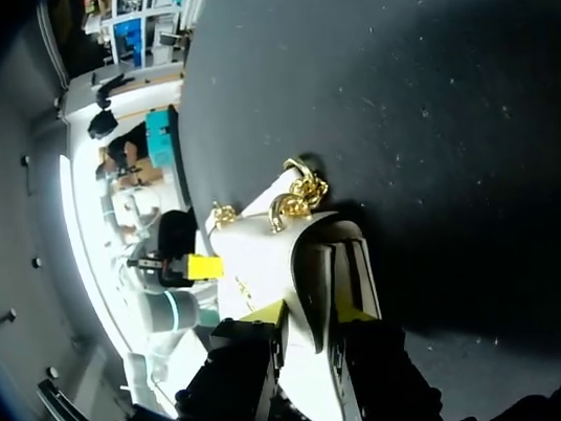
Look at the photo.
Of the spot at (136, 117) and the spot at (394, 100), the lower depth value goes to the spot at (394, 100).
Seen from the camera, the spot at (273, 159) lies at a depth of 14.2 cm.
distance from the spot at (284, 403) to the spot at (211, 54) is roughly 144.1 cm
Measured from the camera, the spot at (284, 403) is 89.5 cm away.
